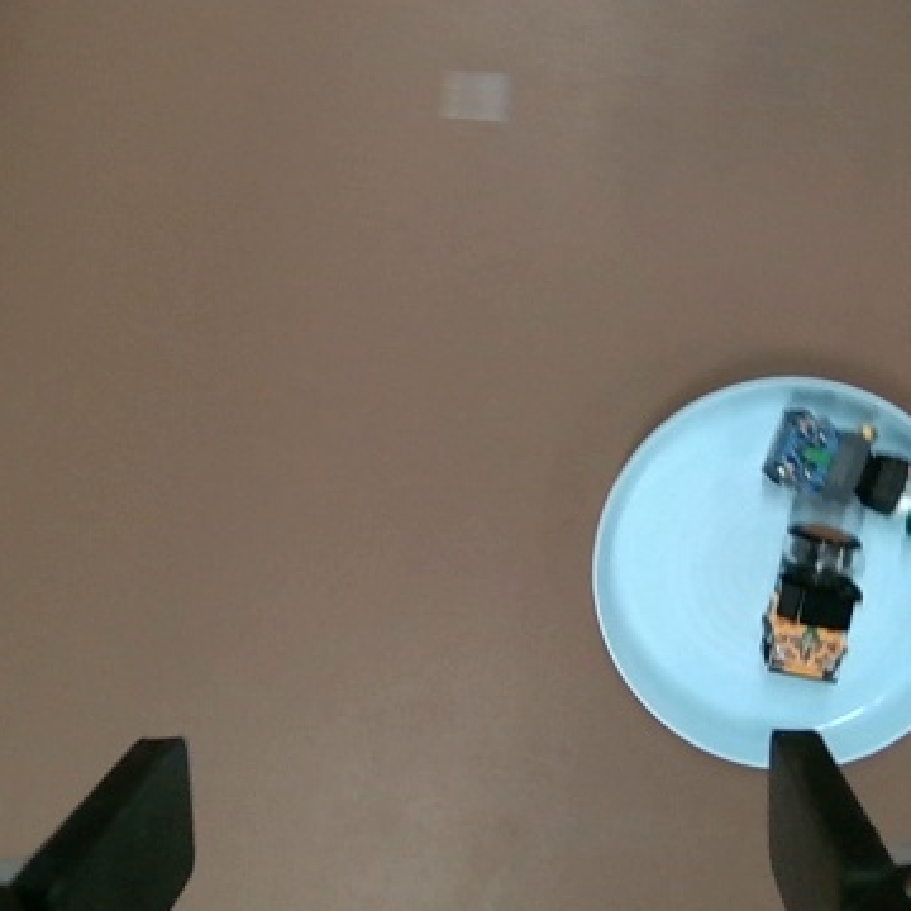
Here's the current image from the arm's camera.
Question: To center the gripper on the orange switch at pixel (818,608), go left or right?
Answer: right

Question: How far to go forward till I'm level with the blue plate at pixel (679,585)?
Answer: 30.0 cm or so.

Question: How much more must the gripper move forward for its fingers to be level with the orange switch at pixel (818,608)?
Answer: About 26.9 cm along the axis.

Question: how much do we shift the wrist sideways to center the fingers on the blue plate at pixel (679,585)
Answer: It comes to 7.3 cm to the right.

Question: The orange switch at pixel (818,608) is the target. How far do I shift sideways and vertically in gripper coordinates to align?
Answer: Move the gripper 13.1 cm to the right and 6.2 cm down.

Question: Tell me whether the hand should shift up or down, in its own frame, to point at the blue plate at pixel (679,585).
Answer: In the gripper frame, the vertical direction toward the blue plate at pixel (679,585) is down.

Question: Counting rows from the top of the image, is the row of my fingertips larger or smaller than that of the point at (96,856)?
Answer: The row number is smaller for the fingertips.

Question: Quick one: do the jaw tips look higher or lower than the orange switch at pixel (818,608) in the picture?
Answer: The jaw tips are lower in the picture.

